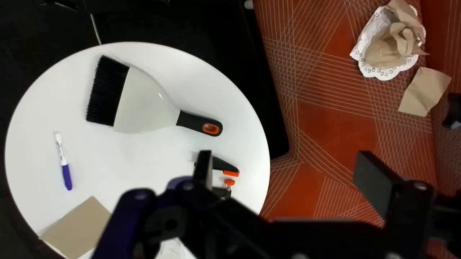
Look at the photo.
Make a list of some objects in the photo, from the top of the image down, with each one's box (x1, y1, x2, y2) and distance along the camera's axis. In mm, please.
1. crumpled brown paper: [365, 0, 427, 69], 829 mm
2. white paper doily: [350, 6, 419, 81], 833 mm
3. brown paper piece: [390, 23, 415, 56], 807 mm
4. brown paper piece: [365, 26, 407, 69], 835 mm
5. brown paper piece: [398, 67, 451, 117], 910 mm
6. purple marker: [55, 132, 72, 190], 606 mm
7. black orange clamp: [212, 156, 240, 177], 630 mm
8. brown paper piece: [40, 196, 111, 259], 653 mm

